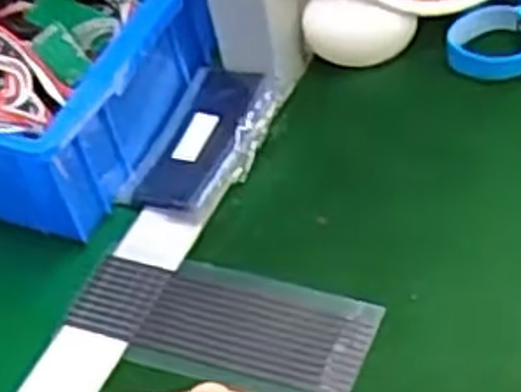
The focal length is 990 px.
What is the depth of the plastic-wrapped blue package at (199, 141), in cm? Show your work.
Endpoints: (250, 74), (163, 212)
Actual size: about 9.9 cm
Size in pixels = sqrt((250 - 163)^2 + (212 - 74)^2) = 163 px
Distance from the camera = focal length * actual size / size in pixels = 990 * 9.9 / 163 = 60.1 cm
